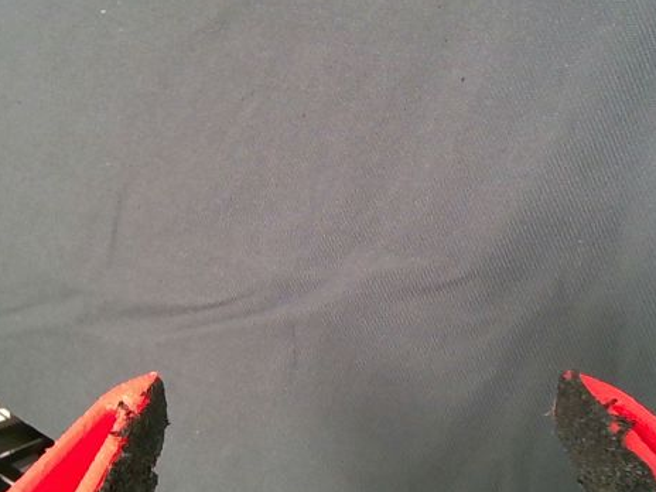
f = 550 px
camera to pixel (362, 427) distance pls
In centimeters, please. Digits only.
18.3
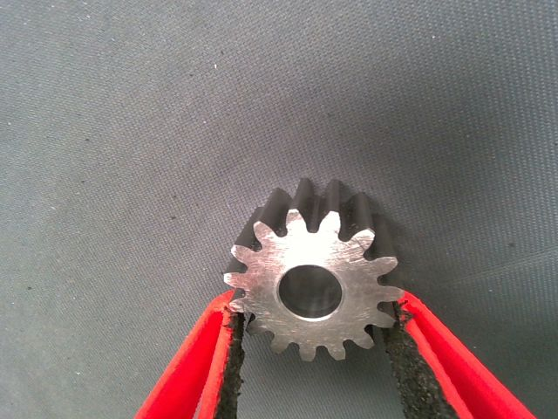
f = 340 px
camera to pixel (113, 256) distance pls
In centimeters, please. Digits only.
10.9
